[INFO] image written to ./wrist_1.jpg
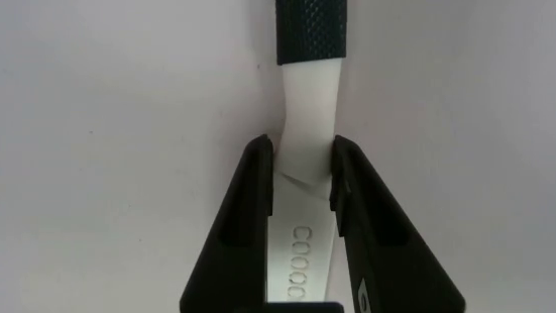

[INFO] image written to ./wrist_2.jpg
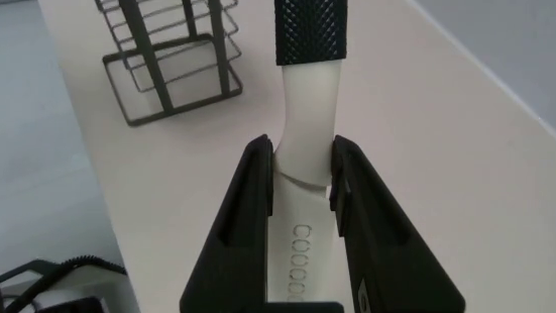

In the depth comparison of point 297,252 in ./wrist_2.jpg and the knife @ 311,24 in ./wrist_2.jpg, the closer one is the knife @ 311,24 in ./wrist_2.jpg.
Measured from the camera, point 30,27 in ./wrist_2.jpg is 143.3 cm away.
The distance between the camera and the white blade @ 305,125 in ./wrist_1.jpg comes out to 11.5 cm.
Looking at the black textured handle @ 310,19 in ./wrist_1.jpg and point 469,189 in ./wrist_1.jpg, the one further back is point 469,189 in ./wrist_1.jpg.
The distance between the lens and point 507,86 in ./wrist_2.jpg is 49.0 cm.
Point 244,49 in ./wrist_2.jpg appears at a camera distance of 46.2 cm.
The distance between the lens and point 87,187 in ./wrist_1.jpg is 12.5 cm.
